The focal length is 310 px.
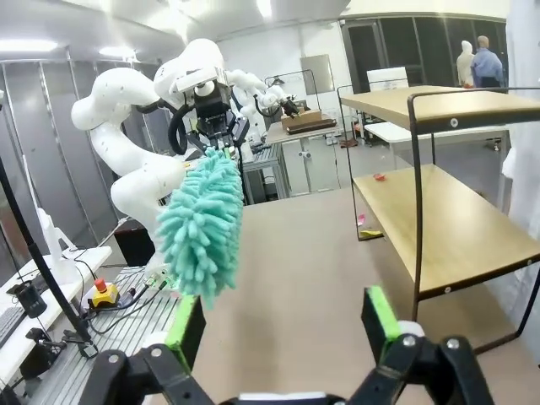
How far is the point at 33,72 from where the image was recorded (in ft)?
8.904

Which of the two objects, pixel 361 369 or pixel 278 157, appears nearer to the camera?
pixel 361 369

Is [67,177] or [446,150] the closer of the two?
[67,177]

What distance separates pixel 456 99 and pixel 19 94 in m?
4.132

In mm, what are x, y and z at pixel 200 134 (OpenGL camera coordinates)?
(-143, 156, -599)

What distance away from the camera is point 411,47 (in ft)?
17.900

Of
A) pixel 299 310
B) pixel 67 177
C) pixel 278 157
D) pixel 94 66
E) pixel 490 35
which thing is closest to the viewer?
pixel 299 310

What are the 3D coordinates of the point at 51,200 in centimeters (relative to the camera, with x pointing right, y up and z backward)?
(-271.9, 13.0, -310.7)

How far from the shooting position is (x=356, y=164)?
14.902ft

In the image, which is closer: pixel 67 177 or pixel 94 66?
pixel 67 177

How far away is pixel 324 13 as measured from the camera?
4743mm

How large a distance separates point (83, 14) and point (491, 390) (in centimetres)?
403.3

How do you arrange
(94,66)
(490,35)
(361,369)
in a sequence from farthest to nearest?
(490,35) → (94,66) → (361,369)

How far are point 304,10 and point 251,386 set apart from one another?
558.0 centimetres

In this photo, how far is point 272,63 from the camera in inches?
222.97

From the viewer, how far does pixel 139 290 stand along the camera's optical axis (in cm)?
94.6

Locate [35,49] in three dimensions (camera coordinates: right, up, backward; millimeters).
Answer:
(-2922, 2013, -2573)

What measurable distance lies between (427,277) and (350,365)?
0.628 ft

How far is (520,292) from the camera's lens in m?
0.467

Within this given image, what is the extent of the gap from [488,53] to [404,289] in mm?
4485

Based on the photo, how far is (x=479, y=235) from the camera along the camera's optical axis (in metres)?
0.344

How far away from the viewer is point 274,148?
2555 mm

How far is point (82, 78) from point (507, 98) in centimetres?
499.8
